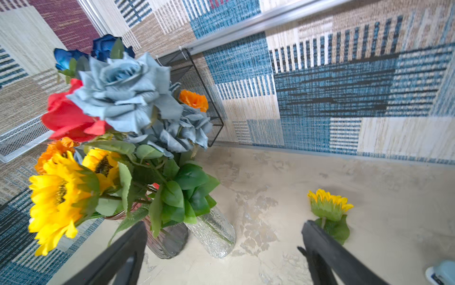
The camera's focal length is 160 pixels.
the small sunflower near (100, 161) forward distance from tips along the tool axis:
0.120 meters
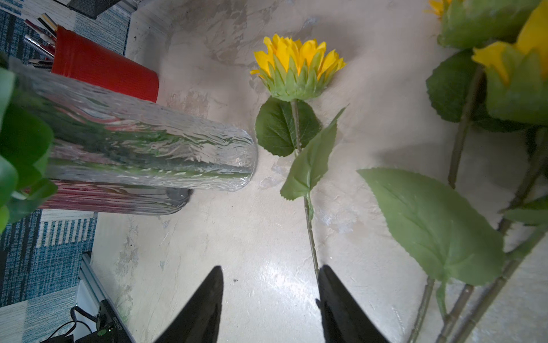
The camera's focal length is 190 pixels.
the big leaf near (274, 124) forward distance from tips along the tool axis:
0.138 meters
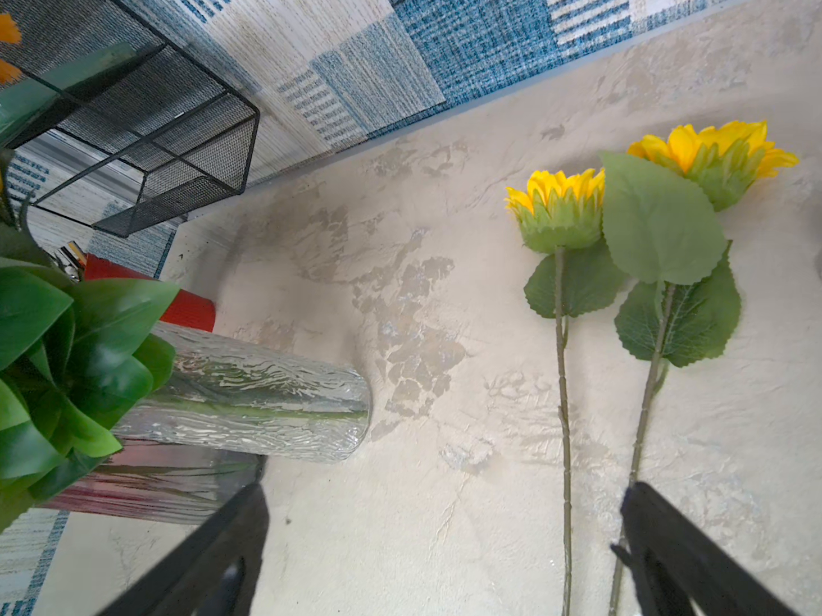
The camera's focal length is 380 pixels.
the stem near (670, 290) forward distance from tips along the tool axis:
0.164 meters
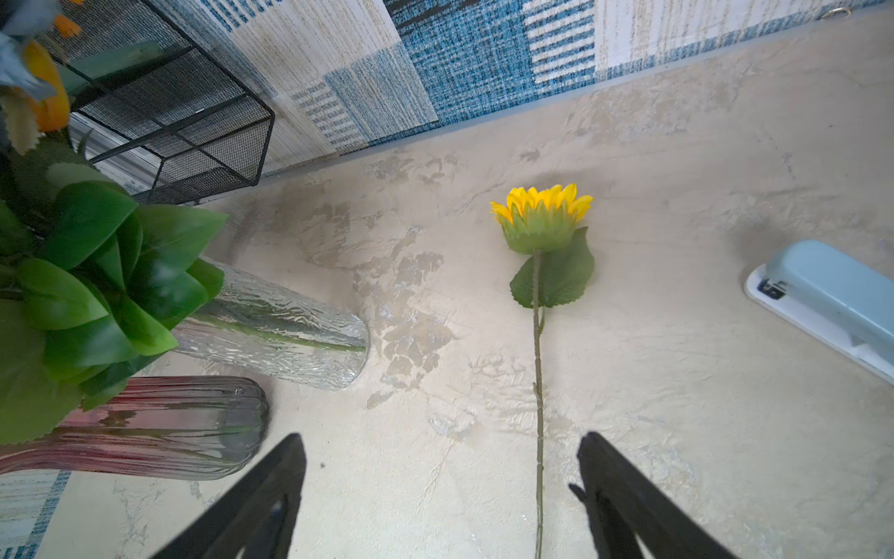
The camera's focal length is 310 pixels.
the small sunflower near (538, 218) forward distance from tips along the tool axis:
0.201 meters
